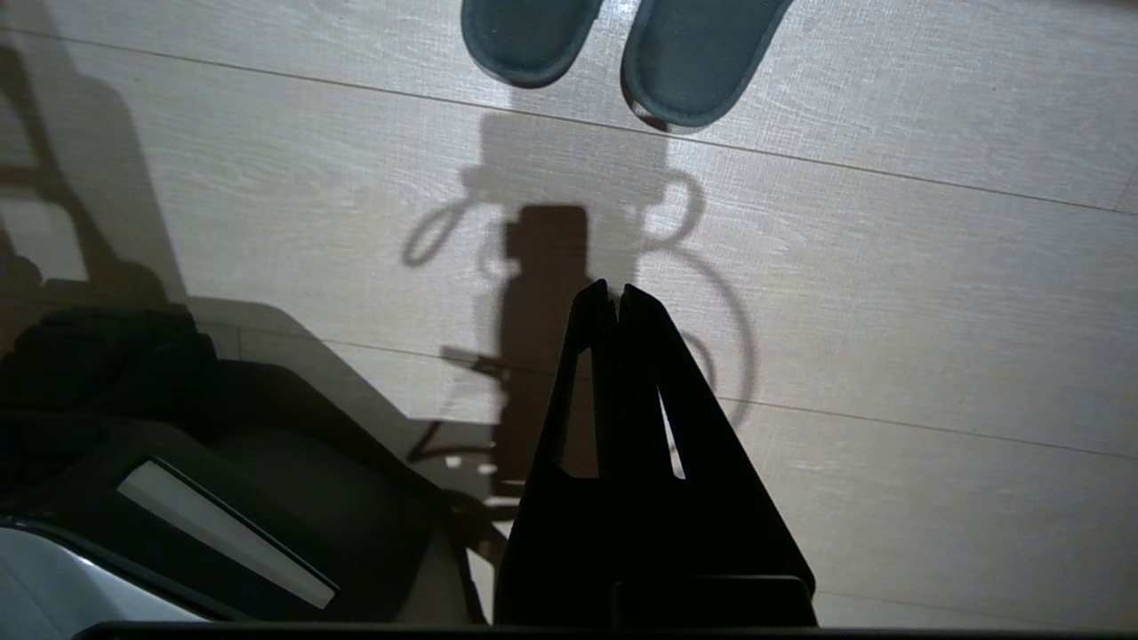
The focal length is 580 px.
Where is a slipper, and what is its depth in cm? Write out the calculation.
Pixel: (523, 34)
Endpoints: (466, 44), (582, 44)
Apparent size = 582 - 466 = 116 px
Physical size ≈ 7.4 cm
Depth = focal length · physical size / apparent size = 580 · 7.4 / 116 = 37.0 cm
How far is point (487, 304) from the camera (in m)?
0.447
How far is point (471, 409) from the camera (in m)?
0.484
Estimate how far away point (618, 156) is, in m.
0.402
